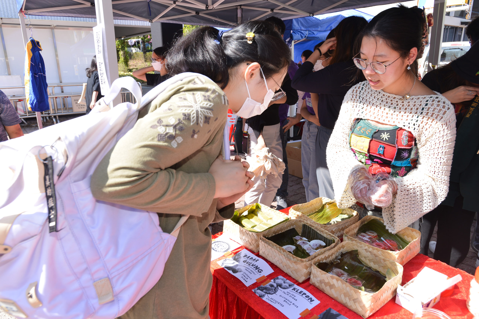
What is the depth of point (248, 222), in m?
1.843
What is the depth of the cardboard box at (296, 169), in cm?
514.8
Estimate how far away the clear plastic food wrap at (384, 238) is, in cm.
162.3
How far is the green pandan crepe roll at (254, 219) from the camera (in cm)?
189.5
